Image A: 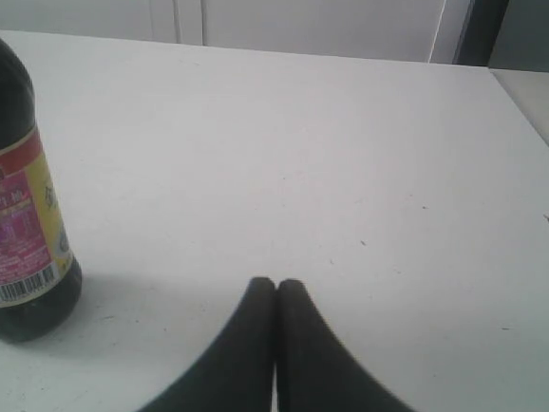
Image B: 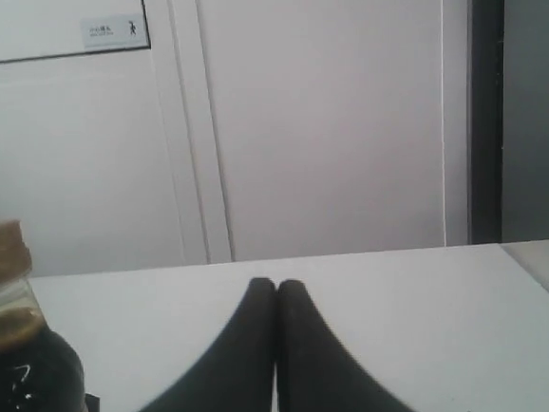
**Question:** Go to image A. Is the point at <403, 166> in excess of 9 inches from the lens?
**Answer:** yes

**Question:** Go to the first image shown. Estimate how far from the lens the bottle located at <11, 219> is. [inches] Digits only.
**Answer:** 9.2

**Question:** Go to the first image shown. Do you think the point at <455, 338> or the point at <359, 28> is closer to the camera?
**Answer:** point at <455, 338>

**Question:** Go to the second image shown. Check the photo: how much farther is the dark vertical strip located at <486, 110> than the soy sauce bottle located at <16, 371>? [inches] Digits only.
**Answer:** 30.2

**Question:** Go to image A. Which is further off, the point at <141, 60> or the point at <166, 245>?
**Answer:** point at <141, 60>

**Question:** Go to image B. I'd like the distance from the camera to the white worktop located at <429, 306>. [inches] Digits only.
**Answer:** 22.5

